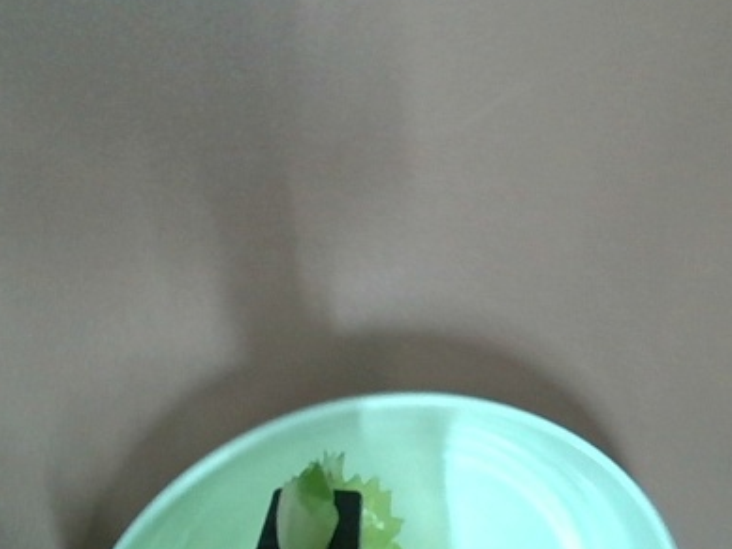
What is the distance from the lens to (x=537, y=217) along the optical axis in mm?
232

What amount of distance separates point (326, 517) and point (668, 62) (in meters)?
0.174

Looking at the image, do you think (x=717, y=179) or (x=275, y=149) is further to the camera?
(x=717, y=179)

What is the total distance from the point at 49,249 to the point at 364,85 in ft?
0.335

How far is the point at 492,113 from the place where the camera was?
22.2 cm

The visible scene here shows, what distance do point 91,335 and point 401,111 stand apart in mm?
114

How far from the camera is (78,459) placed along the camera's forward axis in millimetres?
222

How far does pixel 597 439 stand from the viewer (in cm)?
25.3

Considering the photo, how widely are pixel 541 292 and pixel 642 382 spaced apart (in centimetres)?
5.2

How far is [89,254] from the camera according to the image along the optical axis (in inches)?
8.28

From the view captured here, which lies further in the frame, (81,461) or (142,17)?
(81,461)

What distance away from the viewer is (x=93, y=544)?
0.228 metres

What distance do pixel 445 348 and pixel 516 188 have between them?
5.6 cm

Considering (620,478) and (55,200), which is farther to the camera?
(620,478)

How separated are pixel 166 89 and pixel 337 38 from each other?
0.166ft

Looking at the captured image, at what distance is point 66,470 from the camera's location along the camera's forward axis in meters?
0.222

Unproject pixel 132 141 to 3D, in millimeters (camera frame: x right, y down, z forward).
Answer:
(-66, -37, 206)

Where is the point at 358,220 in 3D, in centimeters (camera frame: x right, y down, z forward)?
(-0.2, -1.6, 22.2)

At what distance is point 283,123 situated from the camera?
0.212 m

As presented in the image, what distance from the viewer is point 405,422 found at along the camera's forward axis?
0.226 metres

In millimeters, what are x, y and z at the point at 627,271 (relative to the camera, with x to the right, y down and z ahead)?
(86, -1, 241)
